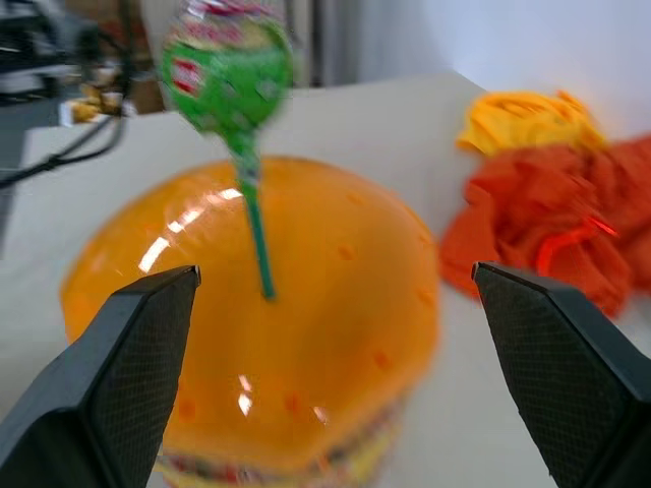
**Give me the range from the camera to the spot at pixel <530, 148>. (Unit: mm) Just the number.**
467

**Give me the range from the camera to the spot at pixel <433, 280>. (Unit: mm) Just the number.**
163

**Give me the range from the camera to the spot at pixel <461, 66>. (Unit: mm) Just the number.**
816

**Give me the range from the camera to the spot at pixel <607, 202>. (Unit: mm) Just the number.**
435

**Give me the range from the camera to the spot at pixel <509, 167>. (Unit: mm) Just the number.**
448

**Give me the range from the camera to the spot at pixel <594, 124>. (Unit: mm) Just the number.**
580

